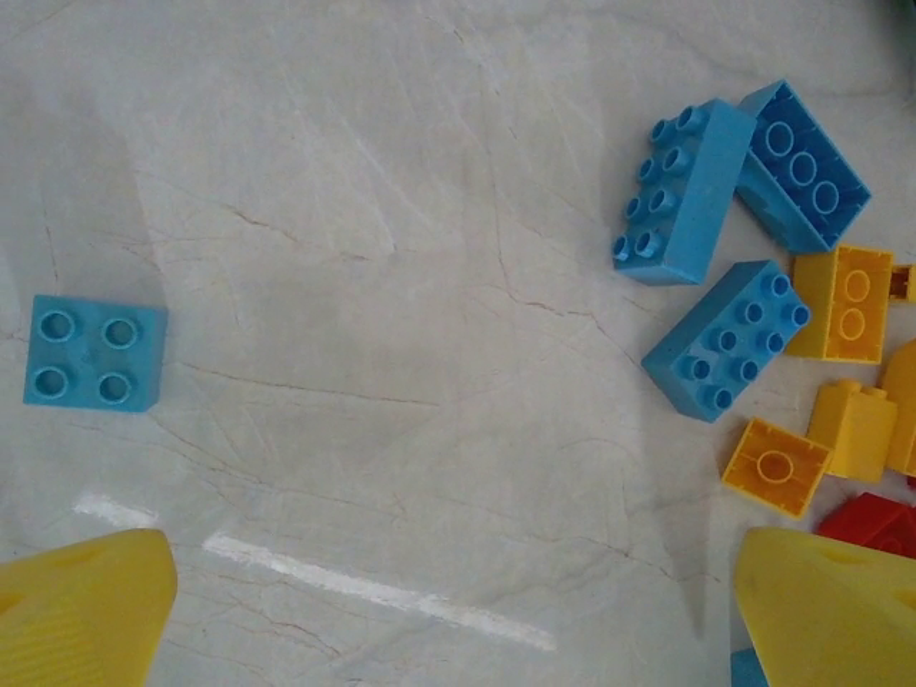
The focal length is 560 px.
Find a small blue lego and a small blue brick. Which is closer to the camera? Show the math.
Small blue lego: at (746, 664), depth ≈ 25.5 cm
Small blue brick: at (93, 351), depth ≈ 16.2 cm
Compare the depths: 16.2 < 25.5
Closer: small blue brick
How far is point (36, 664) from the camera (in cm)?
6.4
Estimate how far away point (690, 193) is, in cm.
19.6
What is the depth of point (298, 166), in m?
0.19
